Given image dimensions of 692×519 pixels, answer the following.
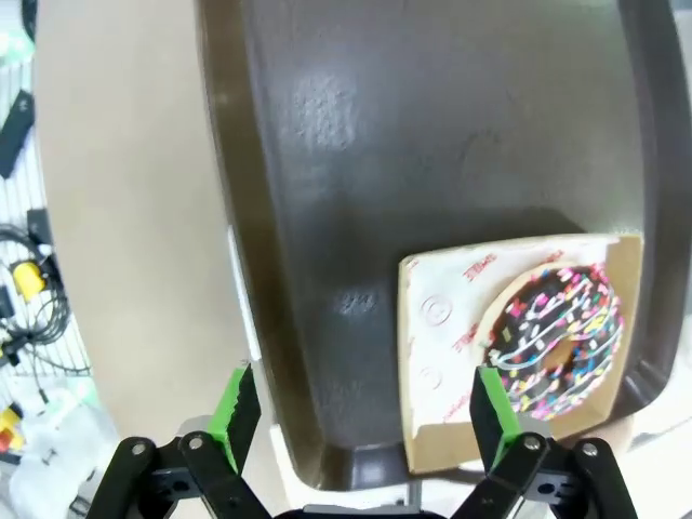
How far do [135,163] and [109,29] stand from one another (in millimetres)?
169

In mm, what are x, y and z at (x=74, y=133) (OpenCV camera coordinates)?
(-316, -156, 356)

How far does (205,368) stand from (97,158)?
0.923 ft

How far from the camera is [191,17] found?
1.104 ft

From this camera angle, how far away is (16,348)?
52.8cm

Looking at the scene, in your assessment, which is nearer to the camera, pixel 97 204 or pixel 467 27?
pixel 467 27

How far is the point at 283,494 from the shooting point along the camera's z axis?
51.9cm

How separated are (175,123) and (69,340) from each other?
47.1 centimetres

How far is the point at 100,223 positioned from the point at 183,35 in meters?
0.231

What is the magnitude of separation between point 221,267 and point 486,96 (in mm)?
319

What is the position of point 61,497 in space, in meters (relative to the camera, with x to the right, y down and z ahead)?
(-0.457, 0.366, 0.422)

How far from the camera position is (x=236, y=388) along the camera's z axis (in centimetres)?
12.7

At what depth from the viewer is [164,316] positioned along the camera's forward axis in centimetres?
42.6

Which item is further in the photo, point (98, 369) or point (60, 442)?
point (60, 442)

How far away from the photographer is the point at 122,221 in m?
0.391

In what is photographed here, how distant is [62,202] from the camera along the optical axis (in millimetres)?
376

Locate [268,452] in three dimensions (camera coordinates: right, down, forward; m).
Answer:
(-0.109, 0.255, 0.494)

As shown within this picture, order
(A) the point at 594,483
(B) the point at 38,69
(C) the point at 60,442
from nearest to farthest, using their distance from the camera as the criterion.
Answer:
(A) the point at 594,483, (B) the point at 38,69, (C) the point at 60,442

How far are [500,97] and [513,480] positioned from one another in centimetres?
21.4

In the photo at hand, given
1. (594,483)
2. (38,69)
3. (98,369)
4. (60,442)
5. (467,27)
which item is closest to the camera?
(594,483)

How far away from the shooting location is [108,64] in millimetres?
339

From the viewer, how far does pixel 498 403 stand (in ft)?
0.342

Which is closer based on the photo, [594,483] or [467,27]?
[594,483]
